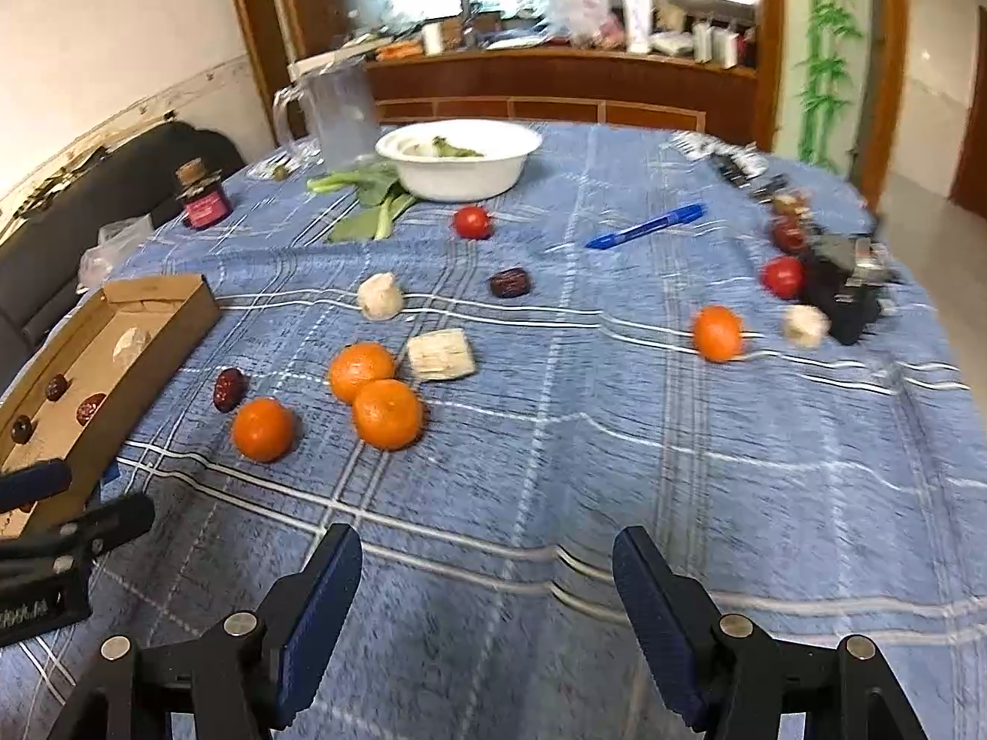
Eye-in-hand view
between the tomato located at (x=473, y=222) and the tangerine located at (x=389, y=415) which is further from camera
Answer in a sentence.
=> Of the two, the tomato located at (x=473, y=222) and the tangerine located at (x=389, y=415), the farther is the tomato.
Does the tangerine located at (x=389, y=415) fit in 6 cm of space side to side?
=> Yep.
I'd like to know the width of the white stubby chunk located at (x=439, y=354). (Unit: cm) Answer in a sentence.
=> For the white stubby chunk located at (x=439, y=354), the width is 3.2 cm.
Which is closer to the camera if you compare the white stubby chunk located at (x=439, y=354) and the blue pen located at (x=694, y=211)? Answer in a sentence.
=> Weighing the white stubby chunk located at (x=439, y=354) against the blue pen located at (x=694, y=211) for camera distance, the nearer is the white stubby chunk.
